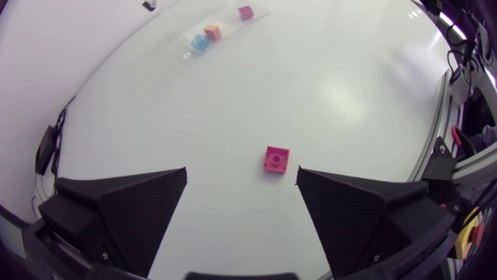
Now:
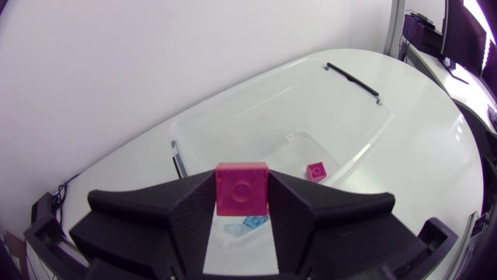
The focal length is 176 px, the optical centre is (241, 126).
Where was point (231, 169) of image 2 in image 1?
moved
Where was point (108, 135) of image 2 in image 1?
[99, 48]
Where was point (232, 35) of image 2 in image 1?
out of view
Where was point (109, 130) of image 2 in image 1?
[100, 43]
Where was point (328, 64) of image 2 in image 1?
out of view
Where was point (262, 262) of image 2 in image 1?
[207, 69]
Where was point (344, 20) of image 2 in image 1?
out of view
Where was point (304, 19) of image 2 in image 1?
out of view
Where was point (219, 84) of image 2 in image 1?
out of view
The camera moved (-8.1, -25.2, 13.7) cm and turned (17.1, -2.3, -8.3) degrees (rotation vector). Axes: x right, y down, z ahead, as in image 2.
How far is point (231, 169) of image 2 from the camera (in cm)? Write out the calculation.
In image 1: it moved, so can't triangulate
Depth ≈ 10.1 cm
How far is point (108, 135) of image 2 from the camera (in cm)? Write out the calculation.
In image 1: (99, 48)
Lens distortion: too large to triangulate
Depth ≈ 43.0 cm
